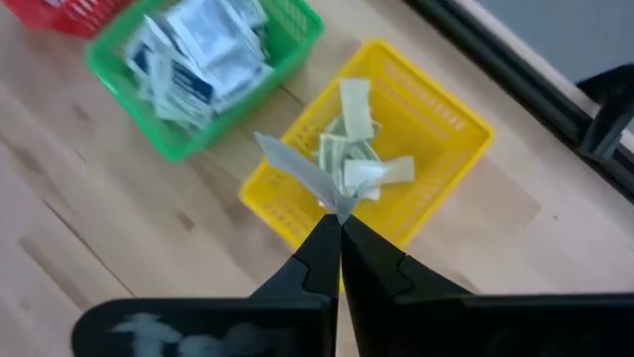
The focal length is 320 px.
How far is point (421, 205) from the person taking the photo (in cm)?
23.7

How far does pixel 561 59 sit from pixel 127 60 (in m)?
0.36

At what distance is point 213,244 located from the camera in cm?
28.6

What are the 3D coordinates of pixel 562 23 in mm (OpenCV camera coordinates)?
(222, -140, 287)

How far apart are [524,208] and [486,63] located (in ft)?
0.42

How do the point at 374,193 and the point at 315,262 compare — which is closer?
the point at 315,262

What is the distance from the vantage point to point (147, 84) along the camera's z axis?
24.8cm

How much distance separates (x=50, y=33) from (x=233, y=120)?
21.0 cm

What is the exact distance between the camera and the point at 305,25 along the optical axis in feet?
0.80

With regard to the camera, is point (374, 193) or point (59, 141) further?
point (59, 141)

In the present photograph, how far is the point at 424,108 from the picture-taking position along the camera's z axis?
0.827 feet

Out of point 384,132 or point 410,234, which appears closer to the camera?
point 410,234

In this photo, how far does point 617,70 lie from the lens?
10.24 inches

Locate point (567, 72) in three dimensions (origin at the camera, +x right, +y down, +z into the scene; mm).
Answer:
(217, -92, 274)

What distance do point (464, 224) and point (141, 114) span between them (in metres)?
0.28

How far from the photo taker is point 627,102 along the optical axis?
0.24 metres

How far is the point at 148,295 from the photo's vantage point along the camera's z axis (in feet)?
0.94

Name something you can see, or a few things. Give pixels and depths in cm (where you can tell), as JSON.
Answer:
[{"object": "yellow basket", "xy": [426, 139], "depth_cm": 27.5}, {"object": "pale strip packet", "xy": [296, 170]}]
